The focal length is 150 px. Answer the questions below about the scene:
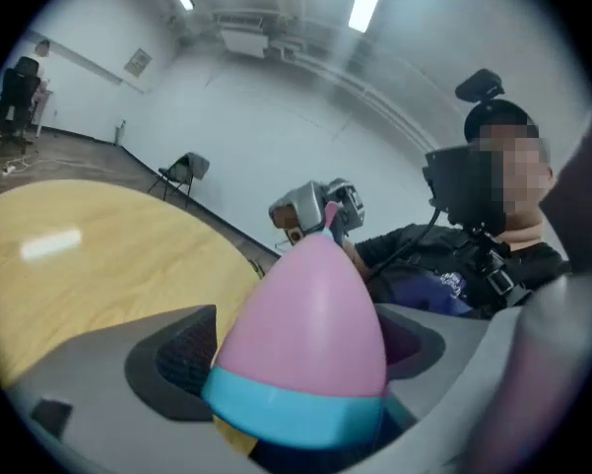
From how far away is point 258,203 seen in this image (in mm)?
2553

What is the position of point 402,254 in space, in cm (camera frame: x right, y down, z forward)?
(20.9, 3.6, 25.8)

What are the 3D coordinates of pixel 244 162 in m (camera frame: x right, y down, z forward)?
(-0.900, -1.315, 2.366)

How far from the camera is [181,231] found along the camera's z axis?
33.4 centimetres

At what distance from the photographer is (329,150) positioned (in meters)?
2.312

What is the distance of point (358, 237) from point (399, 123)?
232.1cm

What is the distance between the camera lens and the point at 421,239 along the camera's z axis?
24.1 cm

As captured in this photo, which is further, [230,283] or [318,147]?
[318,147]

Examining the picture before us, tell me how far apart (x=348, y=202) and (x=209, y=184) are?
2934 millimetres

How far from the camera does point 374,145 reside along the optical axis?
2.265m

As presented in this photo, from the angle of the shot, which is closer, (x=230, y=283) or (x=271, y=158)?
(x=230, y=283)

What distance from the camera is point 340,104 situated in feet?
6.910

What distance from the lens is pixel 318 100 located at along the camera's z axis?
6.861ft

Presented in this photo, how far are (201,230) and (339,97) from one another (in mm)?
3242

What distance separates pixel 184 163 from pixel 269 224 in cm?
169.2

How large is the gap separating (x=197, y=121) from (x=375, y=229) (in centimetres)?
405.8

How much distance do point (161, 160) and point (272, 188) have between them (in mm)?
2592

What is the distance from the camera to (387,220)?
256.6 centimetres

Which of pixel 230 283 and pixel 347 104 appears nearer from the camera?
pixel 230 283

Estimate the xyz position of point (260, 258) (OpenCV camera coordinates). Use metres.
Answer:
(-0.604, 0.373, 2.498)

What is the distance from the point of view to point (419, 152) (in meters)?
2.240
